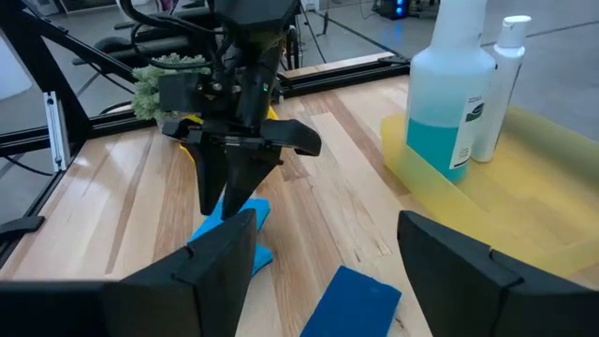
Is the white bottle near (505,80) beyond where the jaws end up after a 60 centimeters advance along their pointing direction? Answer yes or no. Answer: No
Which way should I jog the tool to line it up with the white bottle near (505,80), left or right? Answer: Right
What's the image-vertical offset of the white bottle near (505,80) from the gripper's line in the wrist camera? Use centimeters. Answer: Up: 3 centimeters
